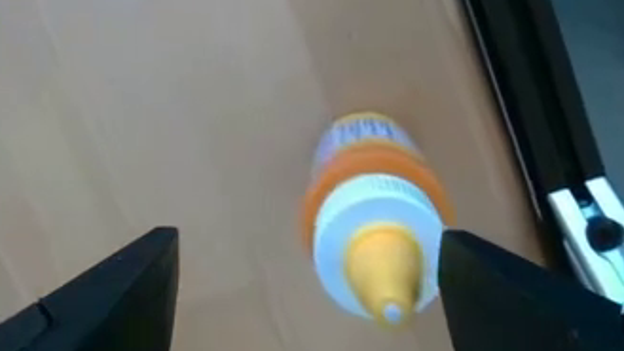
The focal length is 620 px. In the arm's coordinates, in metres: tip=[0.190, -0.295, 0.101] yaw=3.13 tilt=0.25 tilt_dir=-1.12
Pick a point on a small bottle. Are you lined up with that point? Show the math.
Small bottle: at (374, 236)
Spot straight below the gripper: (309, 231)
Offset right in the image ≈ 0.013 m
Offset up in the image ≈ 0.001 m
Image right, in the arm's axes = (cos(yaw), sin(yaw)) = (cos(3.13), sin(3.13)) = (-1.000, 0.012)
Image up, in the arm's axes = (-sin(yaw), cos(yaw)) = (-0.012, -1.000)
Move = offset right × image right + offset up × image up = 0.013 × (-1.000, 0.012) + 0.001 × (-0.012, -1.000) = (-0.013, -0.001) m
Target = tip + move = (0.190, -0.295) + (-0.013, -0.001) = (0.177, -0.296) m
Length of the move = √((-0.013)² + (-0.001)²) = 0.013 m
Lined up (within 0.02 m)? 0.013 < 0.02, so yes
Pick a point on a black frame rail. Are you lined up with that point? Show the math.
Black frame rail: at (501, 48)
Spot straight below the gripper: (309, 231)
Offset right in the image ≈ 0.061 m
Offset up in the image ≈ 0.041 m
Image right, in the arm's axes = (cos(yaw), sin(yaw)) = (cos(3.13), sin(3.13)) = (-1.000, 0.012)
Image up, in the arm's axes = (-sin(yaw), cos(yaw)) = (-0.012, -1.000)
Move = offset right × image right + offset up × image up = 0.061 × (-1.000, 0.012) + 0.041 × (-0.012, -1.000) = (-0.061, -0.040) m
Target = tip + move = (0.190, -0.295) + (-0.061, -0.040) = (0.129, -0.335) m
Length of the move = √((-0.061)² + (-0.040)²) = 0.073 m
Lined up (within 0.02 m)? 0.073 ≥ 0.02, so no
